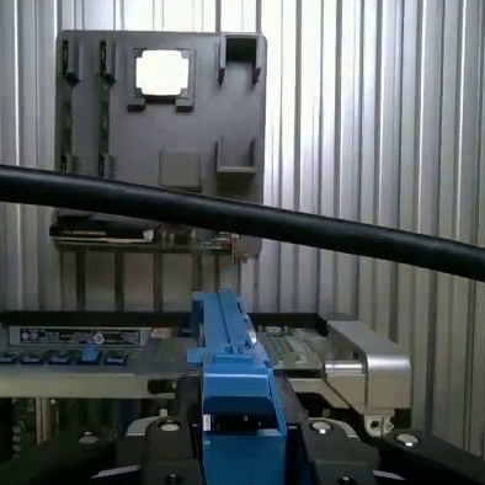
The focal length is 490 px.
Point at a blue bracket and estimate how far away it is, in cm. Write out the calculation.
Pixel: (244, 426)
Endpoints: (202, 411), (280, 400)
Size in the image = sqrt((280 - 202)^2 + (411 - 400)^2) = 79 px
Real size: about 1.9 cm
Distance = focal length * real size / size in the image = 490 * 1.9 / 79 = 11.8 cm
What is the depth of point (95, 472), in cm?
9.9
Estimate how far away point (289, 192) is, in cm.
48.6
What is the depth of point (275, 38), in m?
0.477
